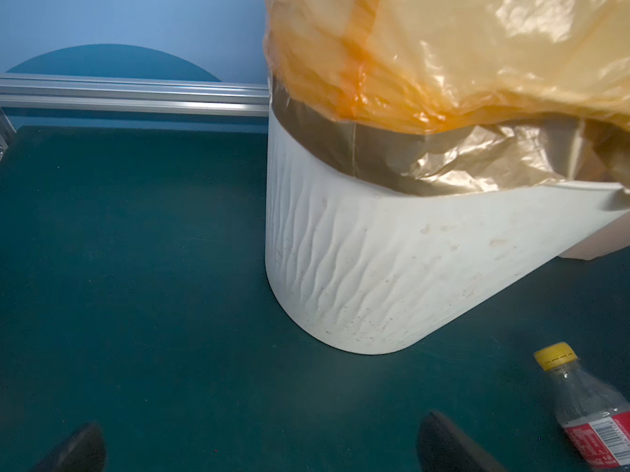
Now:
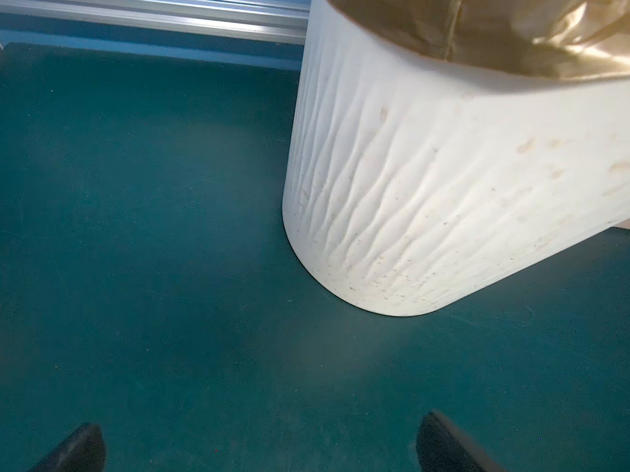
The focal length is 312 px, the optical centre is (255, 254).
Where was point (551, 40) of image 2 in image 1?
[412, 174]
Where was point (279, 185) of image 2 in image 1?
[262, 238]
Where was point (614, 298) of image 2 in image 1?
[572, 325]
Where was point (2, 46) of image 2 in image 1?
[15, 129]
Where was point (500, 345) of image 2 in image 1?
[468, 376]
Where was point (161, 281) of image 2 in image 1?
[157, 335]
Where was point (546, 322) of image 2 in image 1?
[510, 351]
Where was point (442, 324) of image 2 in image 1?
[414, 359]
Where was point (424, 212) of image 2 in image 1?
[369, 272]
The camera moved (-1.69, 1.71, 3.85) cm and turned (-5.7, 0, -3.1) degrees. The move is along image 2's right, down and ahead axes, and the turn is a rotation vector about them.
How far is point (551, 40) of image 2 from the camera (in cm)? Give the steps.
Same point in image 1: (412, 174)
Lens distortion: small, but non-square pixels can throw off triangulation
Estimated depth ~ 9.1 cm
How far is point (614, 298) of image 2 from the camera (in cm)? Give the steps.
Same point in image 1: (572, 325)
Lens distortion: small, but non-square pixels can throw off triangulation
Estimated depth ~ 34.0 cm
